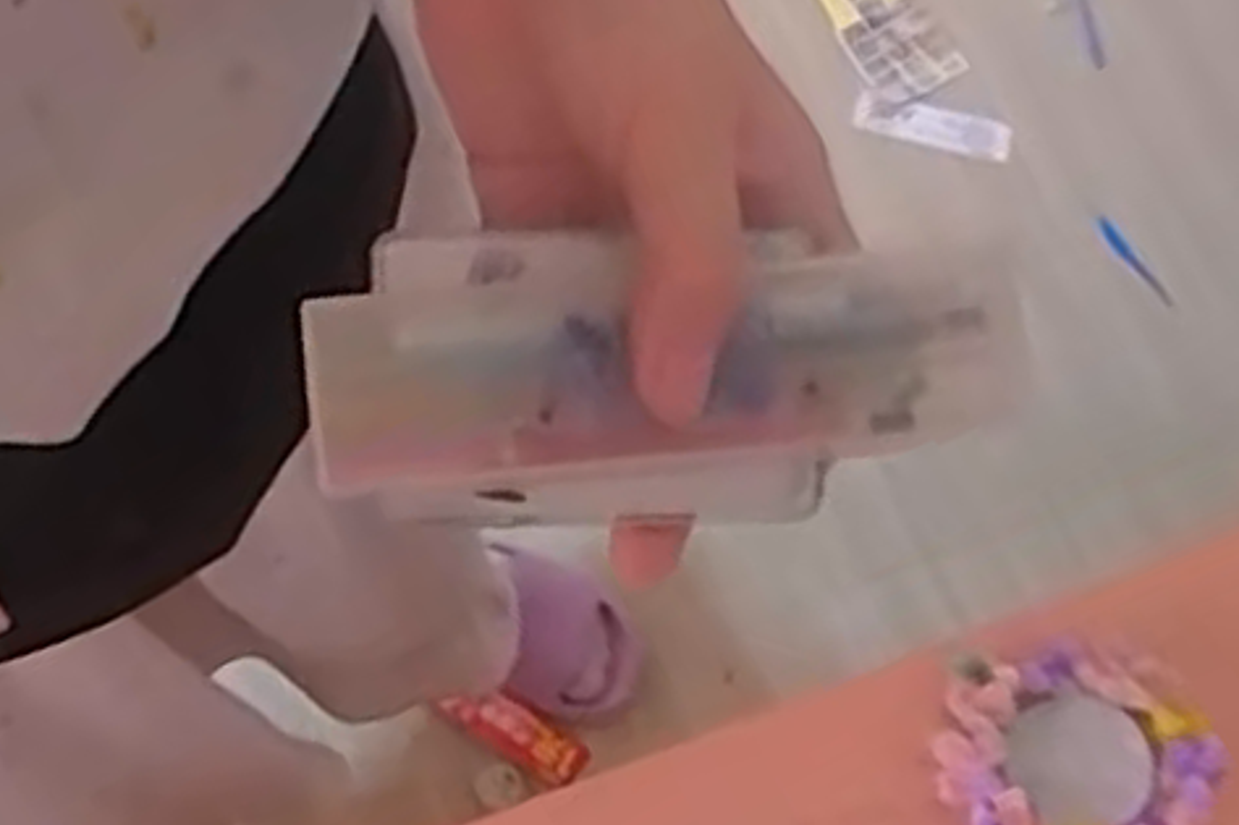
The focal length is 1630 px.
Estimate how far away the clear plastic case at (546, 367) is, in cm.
32.5
